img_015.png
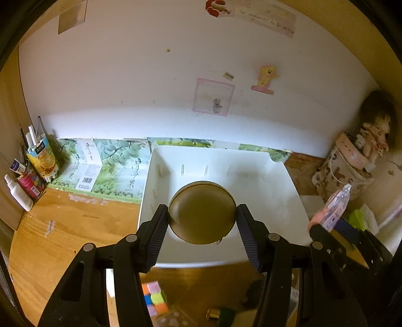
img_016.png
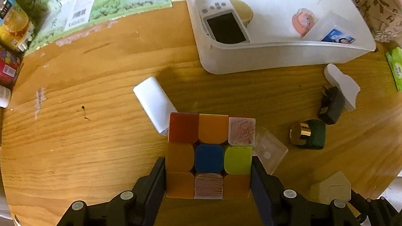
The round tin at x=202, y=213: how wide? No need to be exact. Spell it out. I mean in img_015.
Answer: five centimetres
